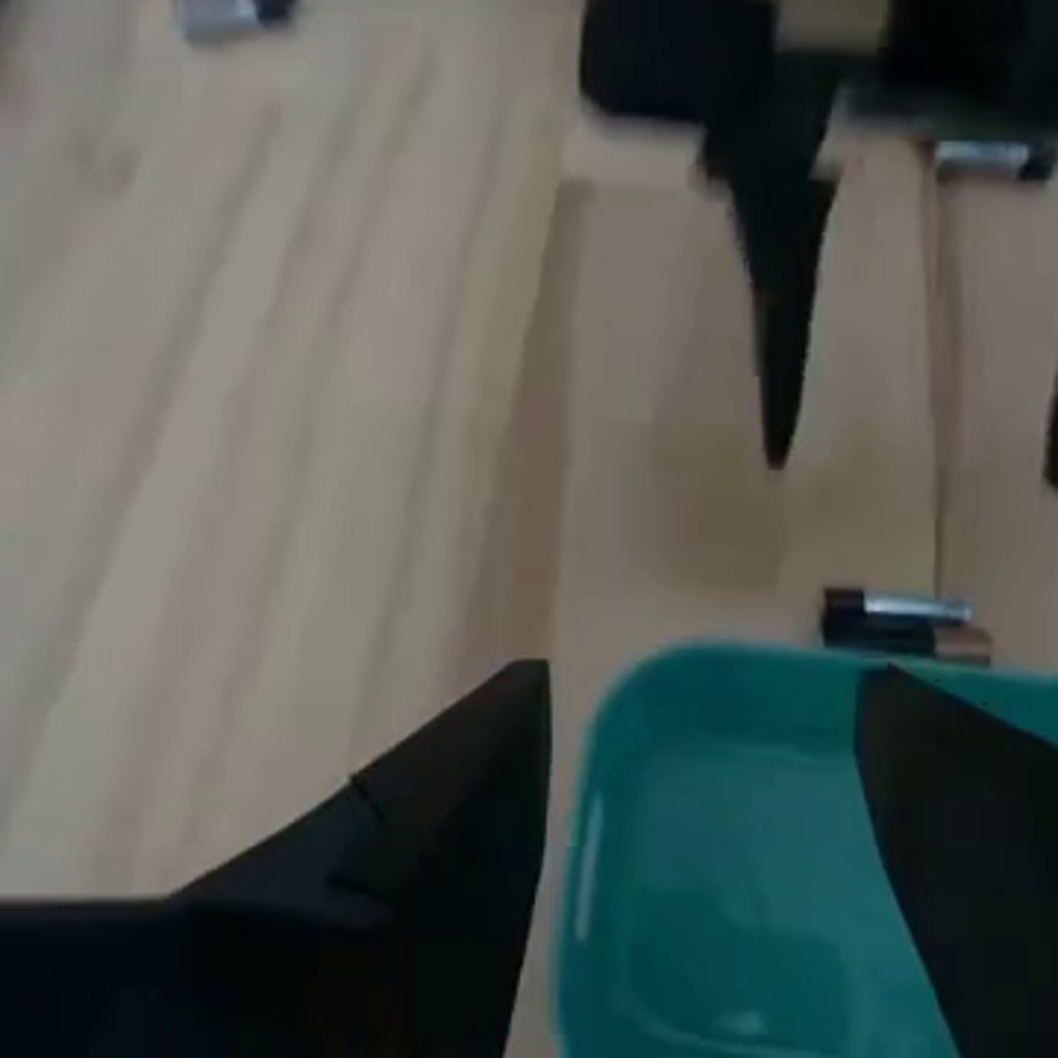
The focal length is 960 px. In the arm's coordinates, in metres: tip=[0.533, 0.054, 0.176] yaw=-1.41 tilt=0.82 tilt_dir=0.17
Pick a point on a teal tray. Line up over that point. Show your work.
Teal tray: pixel (739, 953)
Going straight down, the gripper lands at: (660, 884)
Offset right in the picture ≈ 0.020 m
Offset up in the picture ≈ -0.018 m
Picture right, in the arm's axes = (cos(yaw), sin(yaw)) = (cos(-1.41), sin(-1.41)) = (0.160, -0.987)
Picture up, in the arm's axes = (-sin(yaw), cos(yaw)) = (0.987, 0.160)
Move = offset right * picture right + offset up * picture up = 0.020 * (0.160, -0.987) + (-0.018) * (0.987, 0.160) = (-0.015, -0.023) m
Goal = tip + move = (0.533, 0.054) + (-0.015, -0.023) = (0.518, 0.031) m
Length of the move = sqrt((-0.015)^2 + (-0.023)^2) = 0.027 m
Lined up to begin with (within 0.02 m)? 0.027 >= 0.02, so no
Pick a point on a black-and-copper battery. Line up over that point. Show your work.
Black-and-copper battery: pixel (877, 621)
Going straight down, the gripper lands at: (660, 884)
Offset right in the picture ≈ 0.065 m
Offset up in the picture ≈ 0.072 m
Picture right, in the arm's axes = (cos(yaw), sin(yaw)) = (cos(-1.41), sin(-1.41)) = (0.160, -0.987)
Picture up, in the arm's axes = (-sin(yaw), cos(yaw)) = (0.987, 0.160)
Move = offset right * picture right + offset up * picture up = 0.065 * (0.160, -0.987) + 0.072 * (0.987, 0.160) = (0.081, -0.053) m
Goal = tip + move = (0.533, 0.054) + (0.081, -0.053) = (0.614, 0.001) m
Length of the move = sqrt(0.081^2 + (-0.053)^2) = 0.097 m
Lined up to begin with (within 0.02 m)? 0.097 >= 0.02, so no
